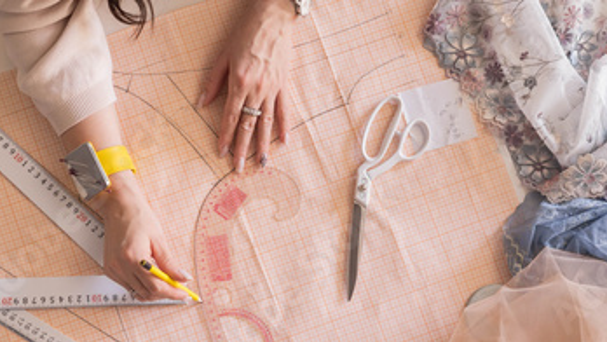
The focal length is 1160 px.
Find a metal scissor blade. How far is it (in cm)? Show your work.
Position in the image: (354, 248)
Opposite edges: (347, 300), (356, 203)
Span in pixels = √((356 − 347)² + (300 − 203)²) = 97 px
Physical span ≈ 9.7 cm
Depth = focal length × physical span / span in pixels = 1160 × 9.7 / 97 = 116.0 cm
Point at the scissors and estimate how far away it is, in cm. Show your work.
Position in the image: (375, 171)
Opposite edges: (347, 300), (400, 96)
Span in pixels = √((400 − 347)² + (300 − 96)²) = 211 px
Physical span ≈ 20.9 cm
Depth = focal length × physical span / span in pixels = 1160 × 20.9 / 211 = 114.9 cm
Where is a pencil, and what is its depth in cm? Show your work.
Position in the image: (170, 280)
Opposite edges: (142, 262), (203, 302)
Span in pixels = √((203 − 142)² + (302 − 262)²) = 73 px
Physical span ≈ 6.8 cm
Depth = focal length × physical span / span in pixels = 1160 × 6.8 / 73 = 108.1 cm
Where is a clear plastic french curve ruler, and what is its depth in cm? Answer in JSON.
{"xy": [252, 330], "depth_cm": 113.4}
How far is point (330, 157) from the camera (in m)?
1.160
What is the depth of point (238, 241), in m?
1.144
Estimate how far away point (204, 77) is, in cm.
115.7
